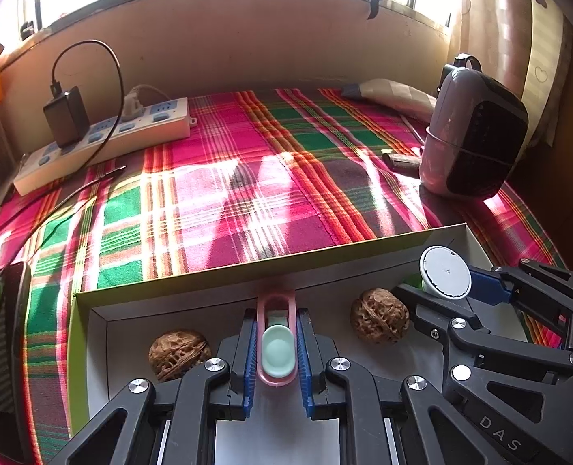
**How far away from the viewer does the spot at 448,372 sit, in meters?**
0.07 m

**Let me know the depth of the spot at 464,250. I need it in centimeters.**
14 cm

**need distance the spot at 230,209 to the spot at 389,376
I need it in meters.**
0.15 m

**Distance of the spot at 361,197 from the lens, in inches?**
8 in

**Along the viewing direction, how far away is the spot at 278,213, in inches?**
7 in

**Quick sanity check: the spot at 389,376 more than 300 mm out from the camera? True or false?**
False

